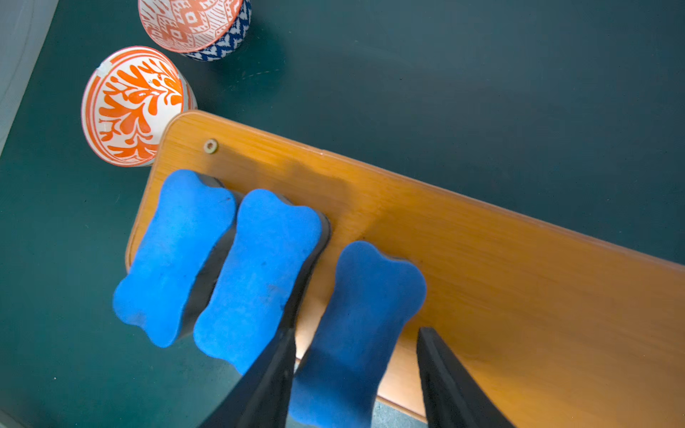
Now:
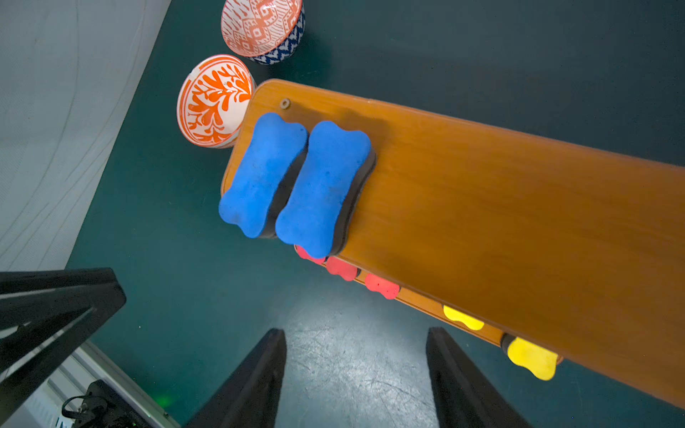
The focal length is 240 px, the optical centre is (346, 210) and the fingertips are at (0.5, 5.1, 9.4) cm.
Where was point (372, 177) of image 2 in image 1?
[326, 253]
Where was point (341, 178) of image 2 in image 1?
[283, 273]
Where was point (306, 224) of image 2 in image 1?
[235, 333]
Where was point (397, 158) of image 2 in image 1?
[357, 231]
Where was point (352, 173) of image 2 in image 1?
[297, 265]
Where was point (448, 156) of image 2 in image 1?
[419, 232]
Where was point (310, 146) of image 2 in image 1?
[239, 225]
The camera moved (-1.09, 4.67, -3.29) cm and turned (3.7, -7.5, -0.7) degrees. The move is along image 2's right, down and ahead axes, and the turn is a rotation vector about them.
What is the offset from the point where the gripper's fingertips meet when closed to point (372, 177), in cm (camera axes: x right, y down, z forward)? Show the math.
Same point in image 1: (326, 253)
Lens distortion: small
Corrected for the turn = (326, 253) rotated by (-3.7, 7.5, 0.7) degrees = (357, 269)
Parallax in y = 269 - 177 = 92 px
Pixels from centre = 269 - 210 = 59 px
Depth = (focal length * move down - pixels from centre * move ahead) / parallax = (240 * 4.67 - 59 * (-3.29)) / 92 = (1120.8 - (-194.11)) / 92 = 1314.91 / 92 = 14.3 cm
Right of the camera: about 1.5 cm
Down from the camera: about -1.8 cm
Offset = (right, down, depth) - fingertips = (1.5, -1.8, 14.3) - (0.5, 5.1, 9.4) = (1.0, -6.9, 4.9) cm
Would closing now pinch that exact spot? no
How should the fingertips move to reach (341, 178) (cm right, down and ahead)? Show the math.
Same point in image 1: (283, 273)
Lens distortion: small
Corrected for the turn = (283, 273) rotated by (-3.7, 7.5, 0.7) degrees = (314, 287)
Parallax in y = 287 - 178 = 109 px
Pixels from centre = 287 - 210 = 77 px
Depth = (focal length * move down - pixels from centre * move ahead) / parallax = (240 * 4.67 - 77 * (-3.29)) / 109 = (1120.8 - (-253.33)) / 109 = 1374.13 / 109 = 12.6 cm
Right of the camera: about -0.3 cm
Down from the camera: about -1.5 cm
Offset = (right, down, depth) - fingertips = (-0.3, -1.5, 12.6) - (0.5, 5.1, 9.4) = (-0.8, -6.6, 3.2) cm
Would closing now pinch that exact spot? no
